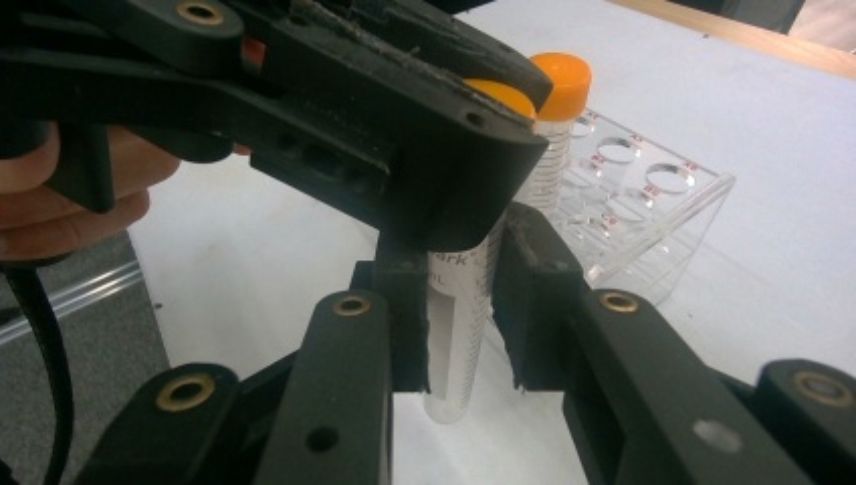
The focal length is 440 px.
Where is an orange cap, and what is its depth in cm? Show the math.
Location: (566, 69)
Edges: (561, 53), (561, 120)
Size in the image = 120 − 53 = 67 px
Actual size ≈ 2.0 cm
Distance from the camera = focal length × actual size ÷ size in the image = 440 × 2.0 ÷ 67 = 13.1 cm
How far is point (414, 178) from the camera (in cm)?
7.2
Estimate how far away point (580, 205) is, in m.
0.162
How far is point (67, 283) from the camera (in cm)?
108.6
